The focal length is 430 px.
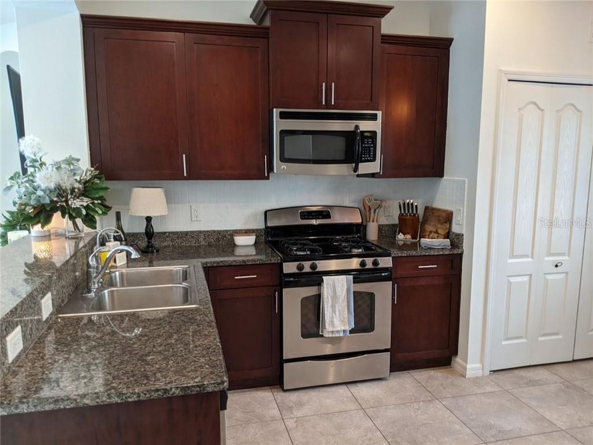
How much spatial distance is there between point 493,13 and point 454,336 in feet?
7.39

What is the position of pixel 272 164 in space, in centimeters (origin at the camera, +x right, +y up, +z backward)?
(-17, 40, -299)

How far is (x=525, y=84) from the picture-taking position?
2949 mm

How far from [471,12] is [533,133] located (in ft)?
3.06

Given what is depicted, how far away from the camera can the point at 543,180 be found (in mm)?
3084

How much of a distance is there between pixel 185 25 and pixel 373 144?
1.47m

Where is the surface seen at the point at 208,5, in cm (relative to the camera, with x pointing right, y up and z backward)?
(-63, 154, -309)

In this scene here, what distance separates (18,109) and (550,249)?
13.4 ft

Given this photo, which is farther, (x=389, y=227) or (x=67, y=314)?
(x=389, y=227)

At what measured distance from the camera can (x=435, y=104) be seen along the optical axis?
10.8 feet

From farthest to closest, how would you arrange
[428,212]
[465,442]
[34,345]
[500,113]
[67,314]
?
[428,212] → [500,113] → [465,442] → [67,314] → [34,345]

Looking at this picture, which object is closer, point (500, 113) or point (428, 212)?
point (500, 113)

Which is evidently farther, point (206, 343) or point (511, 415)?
point (511, 415)

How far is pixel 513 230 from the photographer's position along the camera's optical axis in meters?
3.07

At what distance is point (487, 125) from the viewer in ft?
9.56

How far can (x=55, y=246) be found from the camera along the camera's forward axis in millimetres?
2139

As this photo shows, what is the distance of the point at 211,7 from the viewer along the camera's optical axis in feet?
10.2

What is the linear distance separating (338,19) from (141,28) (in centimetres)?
128

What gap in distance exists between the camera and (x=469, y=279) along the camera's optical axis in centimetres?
309

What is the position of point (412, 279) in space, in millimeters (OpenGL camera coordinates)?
(831, -403, -3094)

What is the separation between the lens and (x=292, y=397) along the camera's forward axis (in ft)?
9.39

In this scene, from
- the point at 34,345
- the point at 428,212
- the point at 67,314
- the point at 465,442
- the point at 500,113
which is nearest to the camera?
the point at 34,345

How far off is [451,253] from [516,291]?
555mm
